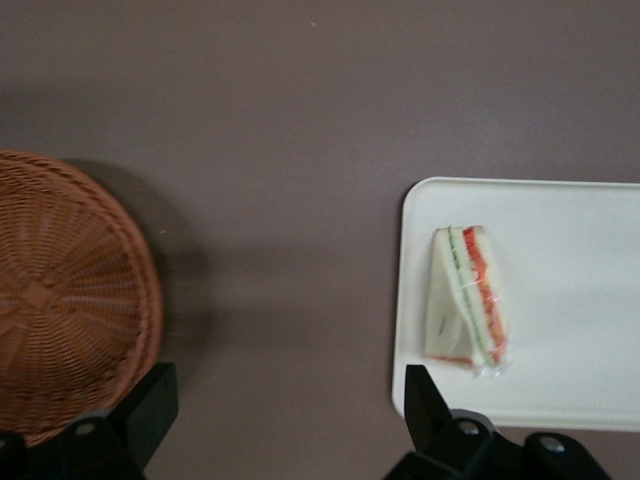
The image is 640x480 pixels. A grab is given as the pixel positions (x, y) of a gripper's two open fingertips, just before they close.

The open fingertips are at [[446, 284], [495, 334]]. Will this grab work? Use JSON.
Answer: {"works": false, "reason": "too_narrow"}

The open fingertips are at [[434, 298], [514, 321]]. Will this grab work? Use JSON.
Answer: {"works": true}

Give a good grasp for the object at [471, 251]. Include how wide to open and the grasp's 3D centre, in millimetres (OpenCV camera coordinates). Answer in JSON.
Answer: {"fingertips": [[434, 306], [508, 304]], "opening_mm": 77, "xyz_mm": [157, 64, 409]}

